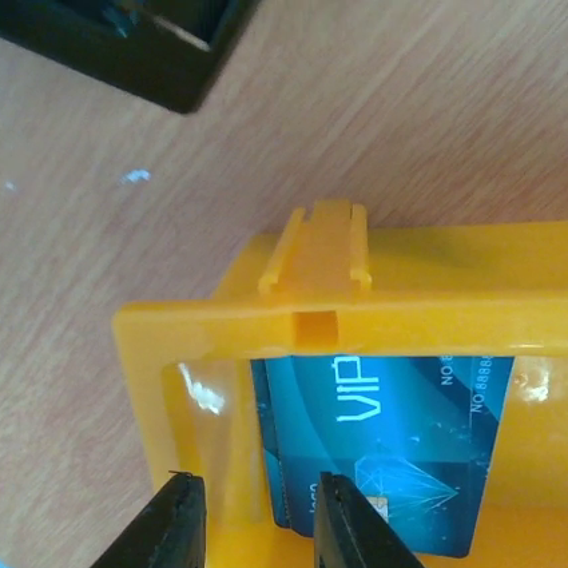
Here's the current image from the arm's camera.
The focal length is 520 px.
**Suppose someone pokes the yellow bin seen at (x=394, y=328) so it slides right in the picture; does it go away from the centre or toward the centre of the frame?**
away from the centre

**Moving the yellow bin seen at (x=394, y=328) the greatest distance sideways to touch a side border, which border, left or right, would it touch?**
left

